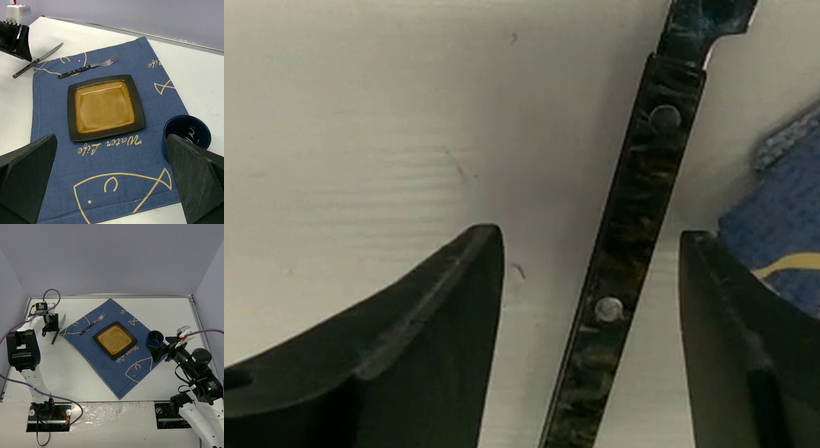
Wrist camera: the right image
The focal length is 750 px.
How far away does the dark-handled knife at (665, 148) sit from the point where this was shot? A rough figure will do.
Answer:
That's 15 centimetres.
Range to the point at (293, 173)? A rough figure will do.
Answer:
It's about 17 centimetres away.
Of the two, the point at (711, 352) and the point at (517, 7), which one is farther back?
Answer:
That's the point at (517, 7).
